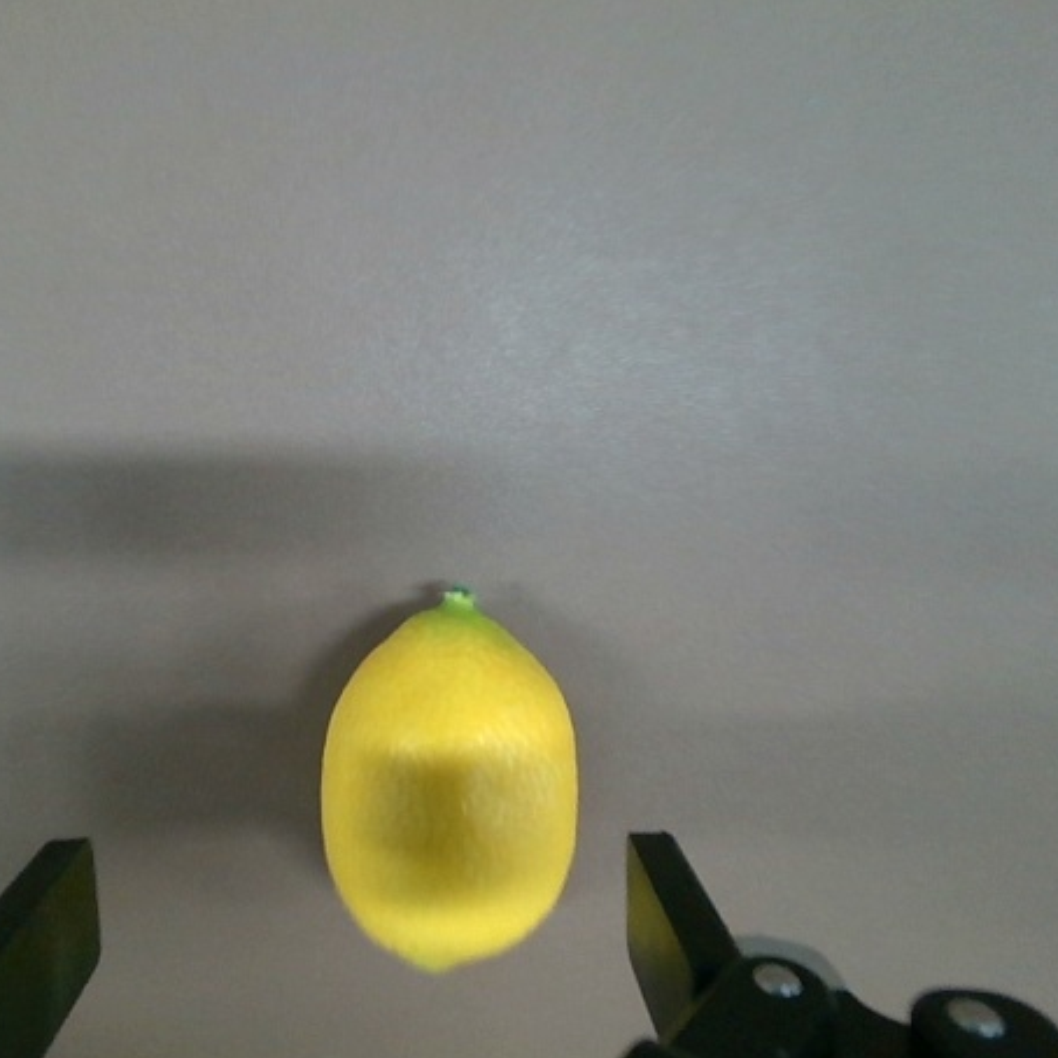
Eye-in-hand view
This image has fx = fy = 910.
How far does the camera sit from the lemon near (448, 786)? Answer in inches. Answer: approx. 7.8in
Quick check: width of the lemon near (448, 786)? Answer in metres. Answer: approx. 0.062m
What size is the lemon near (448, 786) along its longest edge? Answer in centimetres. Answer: approx. 9.3cm
